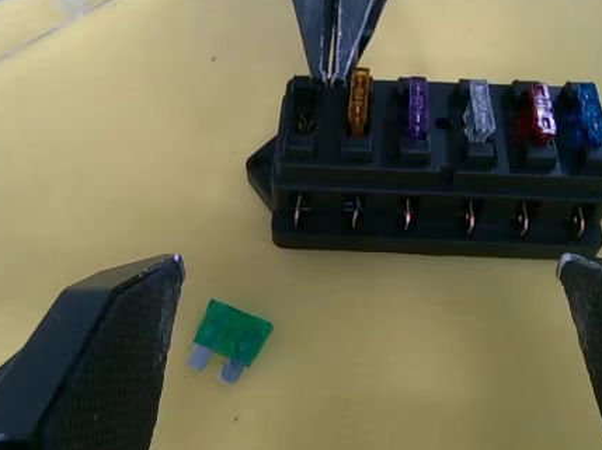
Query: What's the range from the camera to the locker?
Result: Locker not visible.
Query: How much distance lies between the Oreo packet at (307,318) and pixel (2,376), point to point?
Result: Not in frame.
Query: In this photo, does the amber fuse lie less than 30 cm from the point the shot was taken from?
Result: Yes.
